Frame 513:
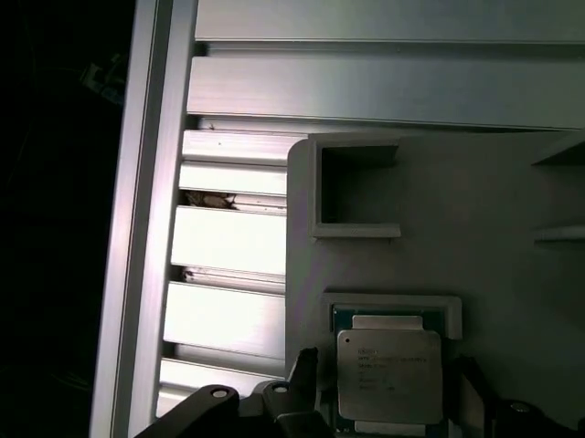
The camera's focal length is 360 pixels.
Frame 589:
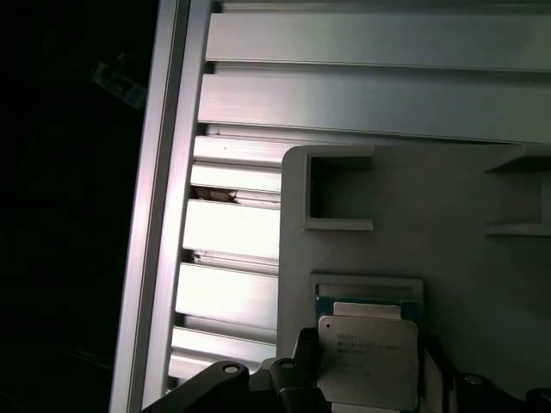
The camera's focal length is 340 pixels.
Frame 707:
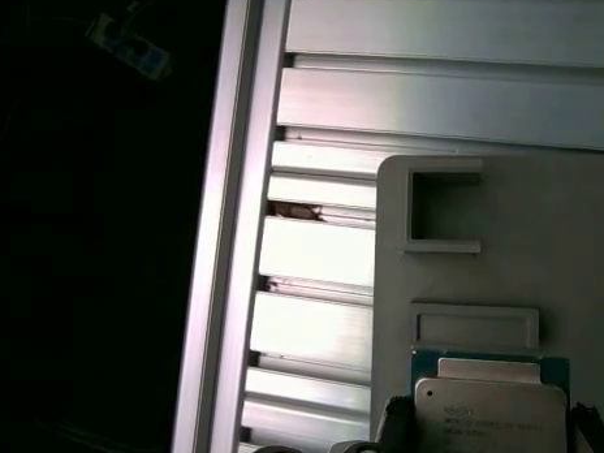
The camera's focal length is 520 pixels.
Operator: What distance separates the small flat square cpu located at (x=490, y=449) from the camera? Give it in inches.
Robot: It's 4.6 in away.
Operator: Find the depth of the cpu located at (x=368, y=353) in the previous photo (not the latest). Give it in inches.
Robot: 5.1 in from the camera.
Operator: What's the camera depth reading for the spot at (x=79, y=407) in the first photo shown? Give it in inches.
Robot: 42.1 in.
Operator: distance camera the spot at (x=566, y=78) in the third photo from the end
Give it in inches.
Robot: The camera is 6.3 in from the spot at (x=566, y=78) in the third photo from the end.
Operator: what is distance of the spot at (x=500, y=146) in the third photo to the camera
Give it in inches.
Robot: It's roughly 9.6 in from the lens.
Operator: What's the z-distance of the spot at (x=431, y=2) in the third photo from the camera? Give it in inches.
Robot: About 10.1 in.
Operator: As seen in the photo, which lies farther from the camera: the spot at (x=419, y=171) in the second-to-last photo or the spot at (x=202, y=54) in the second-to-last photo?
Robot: The spot at (x=202, y=54) in the second-to-last photo is more distant.
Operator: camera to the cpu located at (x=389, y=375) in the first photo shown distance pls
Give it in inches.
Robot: 5.5 in, roughly.
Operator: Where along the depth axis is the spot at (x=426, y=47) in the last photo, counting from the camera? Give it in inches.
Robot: The camera is 10.1 in from the spot at (x=426, y=47) in the last photo.
